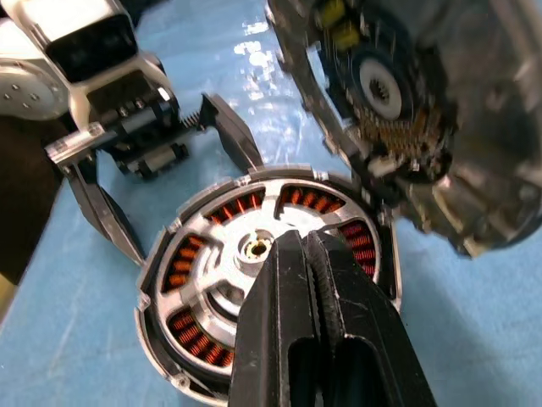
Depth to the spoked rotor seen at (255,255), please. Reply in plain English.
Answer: The spoked rotor seen at (255,255) lies at roughly 0.13 m from the camera.
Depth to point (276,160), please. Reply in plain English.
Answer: Point (276,160) lies at roughly 0.22 m from the camera.
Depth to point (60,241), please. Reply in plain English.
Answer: Point (60,241) lies at roughly 0.21 m from the camera.
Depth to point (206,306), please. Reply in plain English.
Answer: Point (206,306) lies at roughly 0.13 m from the camera.
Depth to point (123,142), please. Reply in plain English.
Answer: Point (123,142) lies at roughly 0.21 m from the camera.
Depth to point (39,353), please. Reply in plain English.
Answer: Point (39,353) lies at roughly 0.16 m from the camera.
